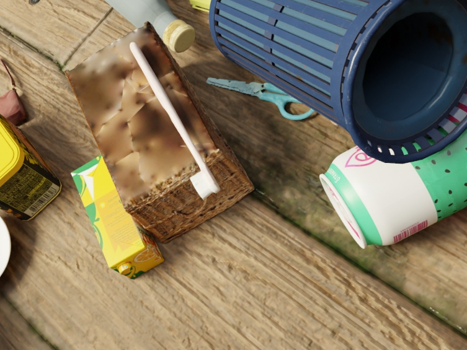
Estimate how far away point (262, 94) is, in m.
0.620
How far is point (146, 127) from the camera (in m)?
0.533
